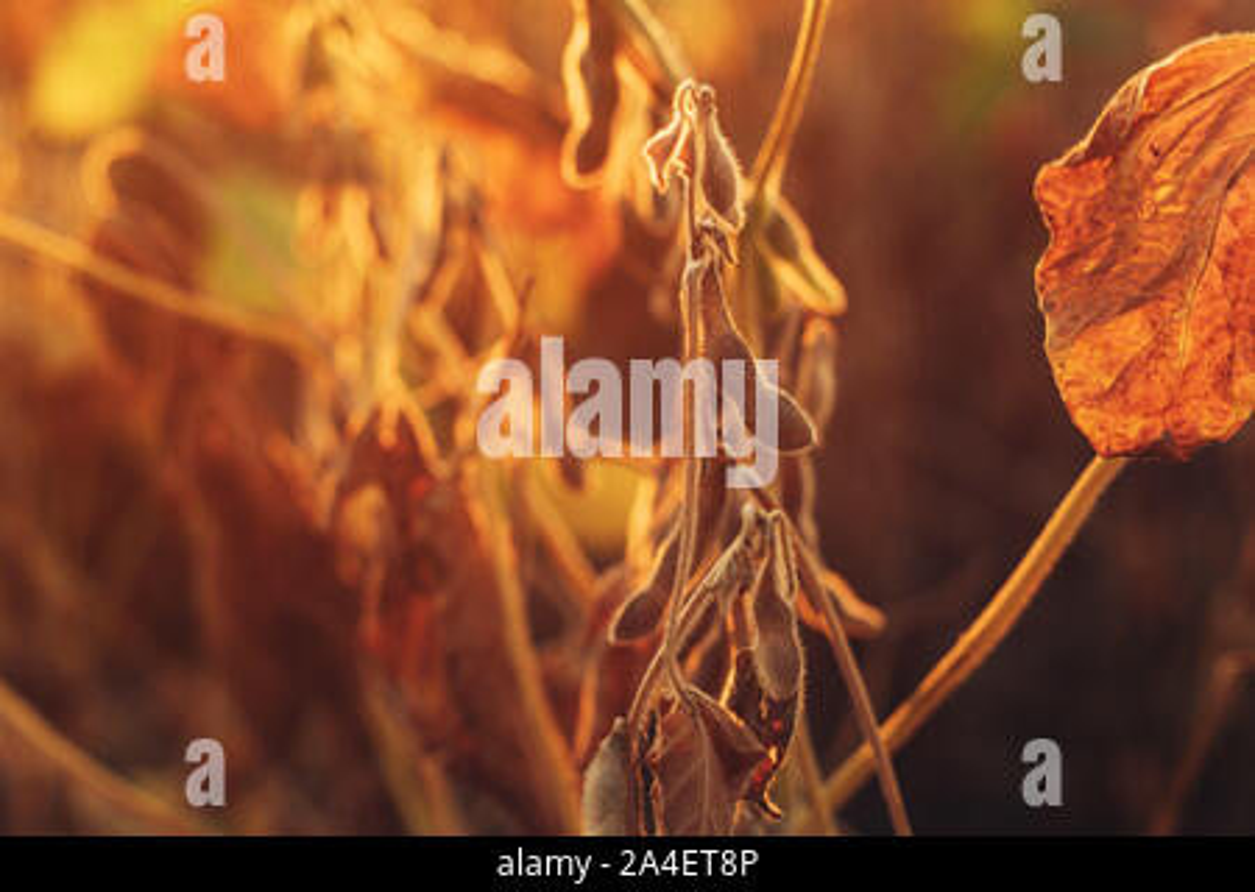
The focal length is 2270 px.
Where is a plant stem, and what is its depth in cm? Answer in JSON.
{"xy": [977, 631], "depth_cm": 51.8}
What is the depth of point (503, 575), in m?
0.600
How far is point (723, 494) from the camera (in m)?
0.494
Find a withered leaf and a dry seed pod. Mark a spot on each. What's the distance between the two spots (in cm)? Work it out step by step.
Withered leaf: pixel (701, 767), depth ≈ 47.6 cm
Dry seed pod: pixel (740, 352), depth ≈ 46.5 cm
Difference across the image ≈ 8.7 cm
Depth difference = 47.6 - 46.5 = 1.1 cm
Total distance = sqrt(difference across the image^2 + depth difference^2) = sqrt(8.7^2 + 1.1^2) = 8.8 cm
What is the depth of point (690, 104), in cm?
46.0
